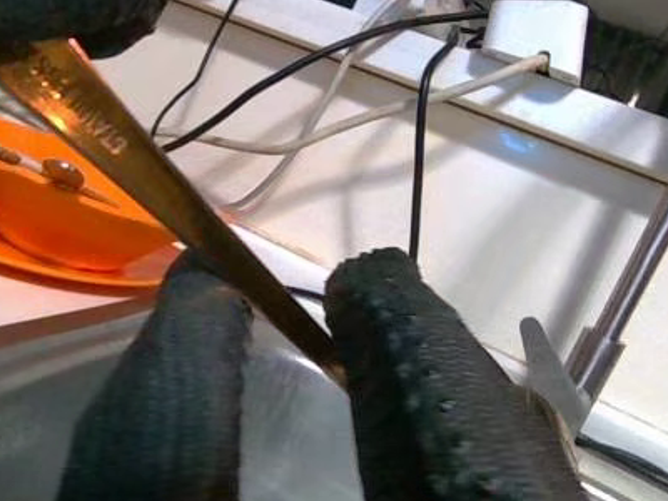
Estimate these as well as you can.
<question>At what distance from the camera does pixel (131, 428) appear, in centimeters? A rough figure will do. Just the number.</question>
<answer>6</answer>
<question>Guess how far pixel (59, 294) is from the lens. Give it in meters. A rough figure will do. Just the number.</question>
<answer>0.37</answer>
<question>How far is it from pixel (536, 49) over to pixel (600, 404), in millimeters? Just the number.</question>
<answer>258</answer>
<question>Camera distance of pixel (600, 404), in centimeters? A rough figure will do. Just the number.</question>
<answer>51</answer>
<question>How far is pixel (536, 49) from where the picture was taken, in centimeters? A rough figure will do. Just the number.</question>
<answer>47</answer>
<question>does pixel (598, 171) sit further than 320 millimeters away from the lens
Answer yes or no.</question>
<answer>Yes.</answer>
